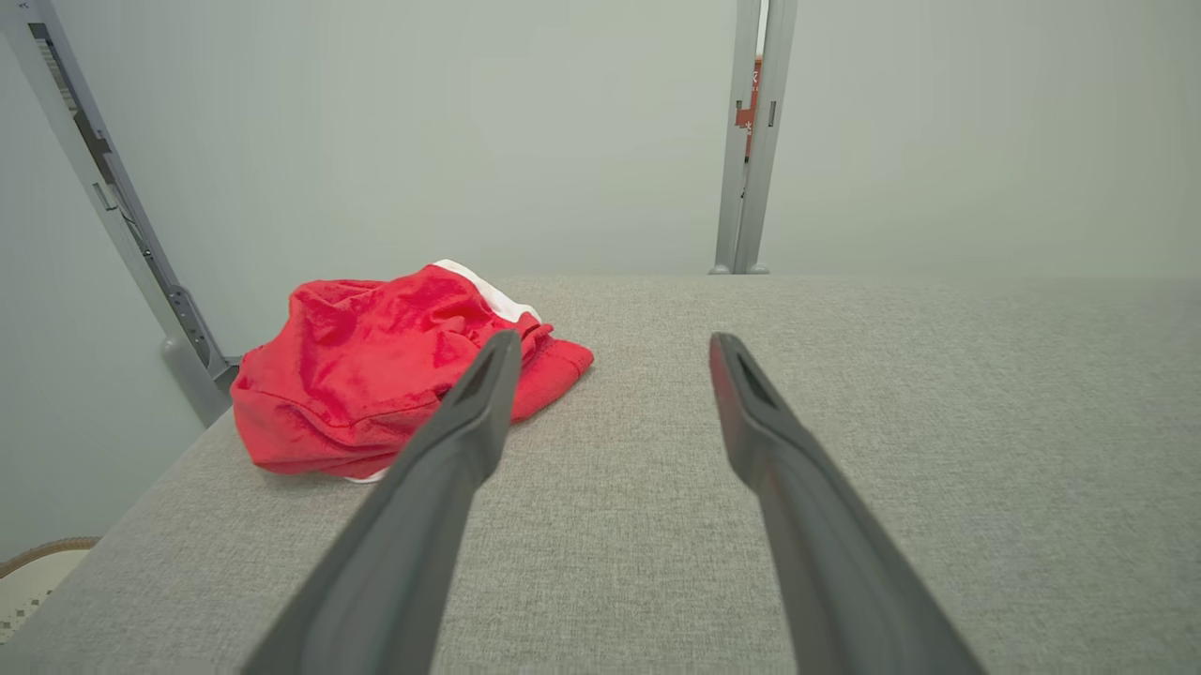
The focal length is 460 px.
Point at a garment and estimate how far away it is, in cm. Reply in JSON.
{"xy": [340, 387], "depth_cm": 24.6}
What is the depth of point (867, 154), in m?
0.688
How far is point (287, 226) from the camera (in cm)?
74.8
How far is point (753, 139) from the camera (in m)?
0.686
